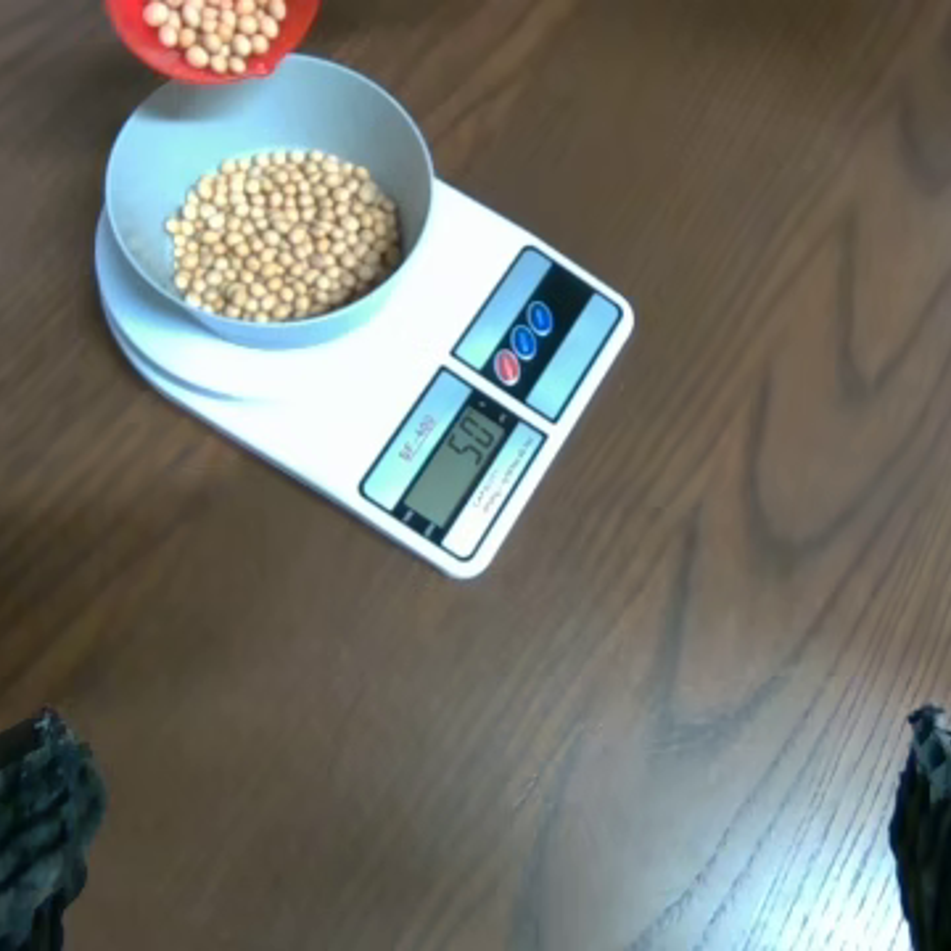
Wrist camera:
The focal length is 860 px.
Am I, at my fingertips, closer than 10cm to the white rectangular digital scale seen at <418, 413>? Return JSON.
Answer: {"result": false}
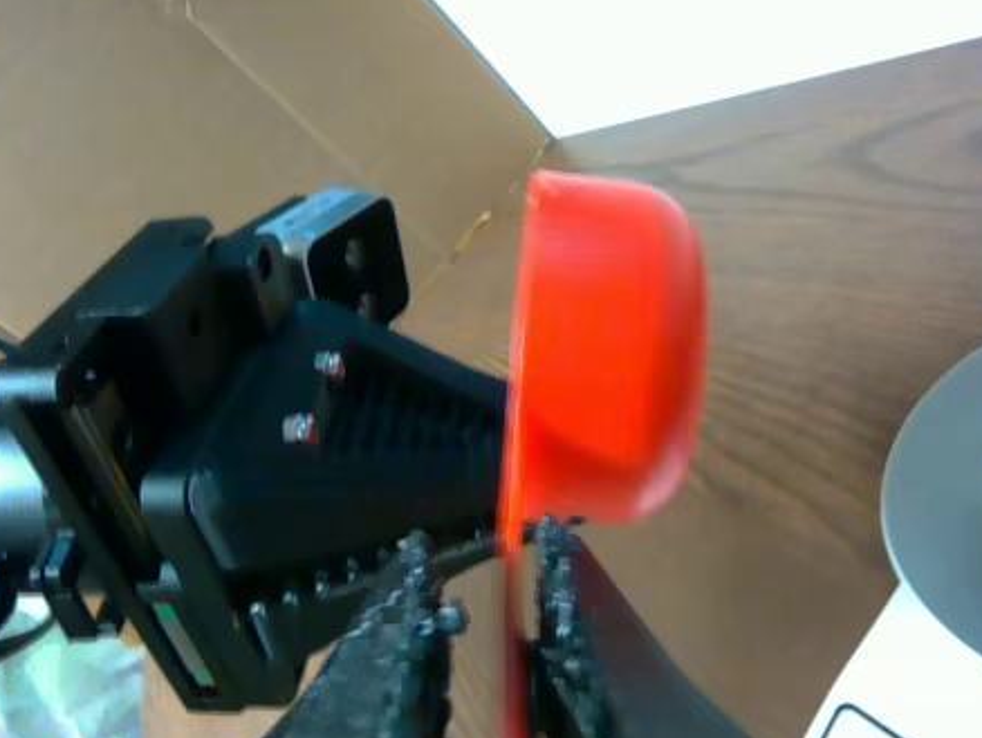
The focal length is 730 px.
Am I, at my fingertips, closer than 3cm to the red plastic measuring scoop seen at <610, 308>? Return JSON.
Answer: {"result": false}
